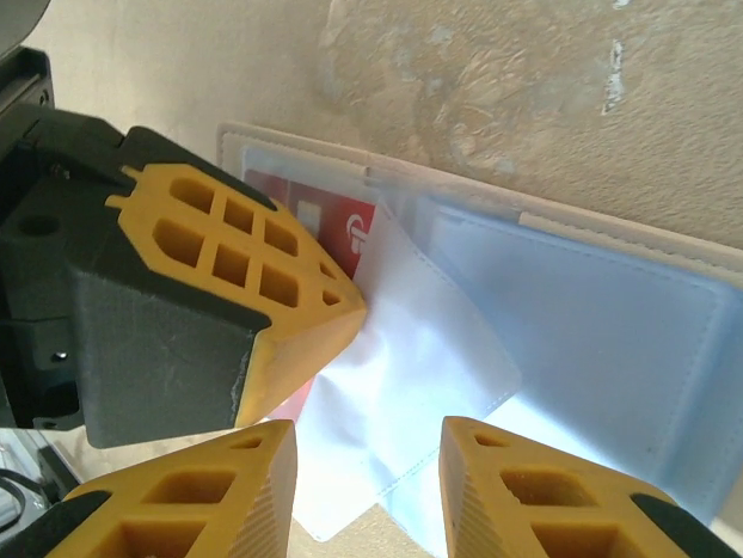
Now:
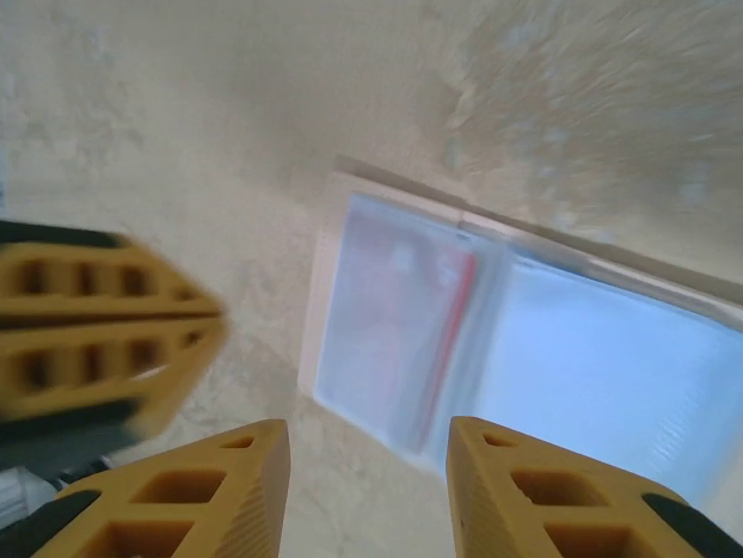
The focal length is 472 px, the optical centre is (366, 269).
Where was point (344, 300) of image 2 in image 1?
hidden
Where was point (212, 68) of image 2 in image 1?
[91, 18]
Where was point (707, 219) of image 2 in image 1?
[634, 123]
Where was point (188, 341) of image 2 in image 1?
moved
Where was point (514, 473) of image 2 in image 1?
on the gripper
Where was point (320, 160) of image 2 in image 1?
[202, 111]
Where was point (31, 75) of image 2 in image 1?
out of view
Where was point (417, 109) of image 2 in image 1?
[287, 29]
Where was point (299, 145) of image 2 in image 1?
[181, 96]
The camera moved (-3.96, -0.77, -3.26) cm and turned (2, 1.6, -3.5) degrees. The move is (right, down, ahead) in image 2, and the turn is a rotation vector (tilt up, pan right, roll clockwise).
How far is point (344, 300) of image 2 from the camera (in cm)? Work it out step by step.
In image 1: hidden, so can't triangulate
Depth by eye ≈ 20.4 cm
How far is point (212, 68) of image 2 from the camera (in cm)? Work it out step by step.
In image 1: (91, 18)
Lens distortion: small
Without the rotation = (91, 18) rotated by (-2, -1.6, 3.5) degrees = (94, 18)
Disparity in x = 94 - 212 = -118 px
Pixels from centre = 94 - 366 = -272 px
Depth = (focal length · move right - pixels from centre · move ahead) / disparity = (472 · (-3.96) - (-272) · (-3.26)) / (-118) = (-1869.12 - 886.72) / (-118) = -2755.84 / (-118) = 23.4 cm
